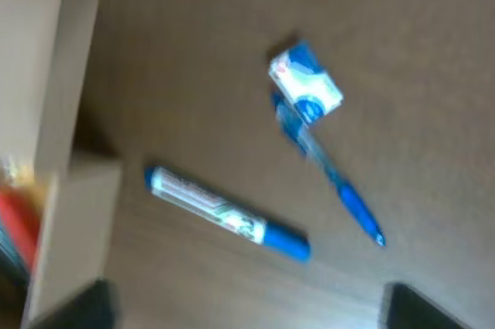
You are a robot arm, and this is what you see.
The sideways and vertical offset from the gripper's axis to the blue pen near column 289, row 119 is 3 cm right and 4 cm down.
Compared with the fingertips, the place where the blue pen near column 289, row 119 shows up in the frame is higher.
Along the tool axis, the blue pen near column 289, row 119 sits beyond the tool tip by 22 cm.
